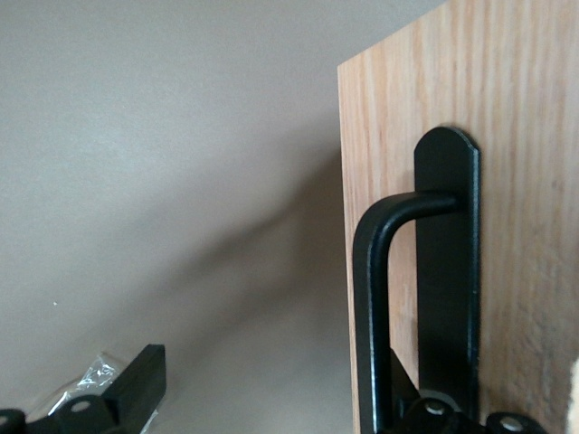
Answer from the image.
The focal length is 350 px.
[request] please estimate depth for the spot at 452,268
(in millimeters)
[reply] approx. 119 mm
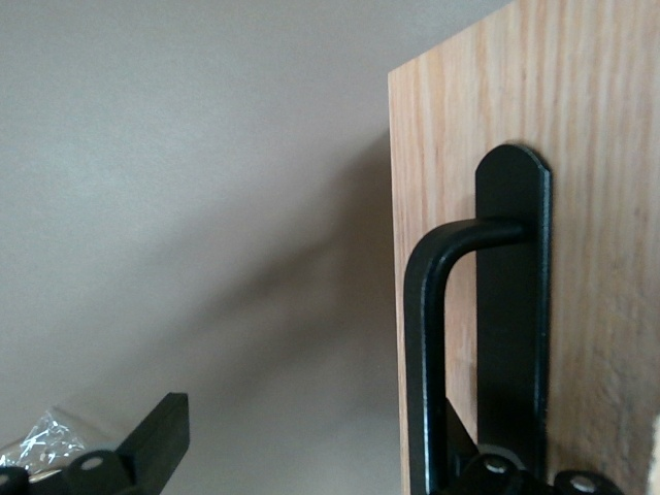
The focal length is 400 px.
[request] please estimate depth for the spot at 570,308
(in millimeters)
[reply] approx. 107 mm
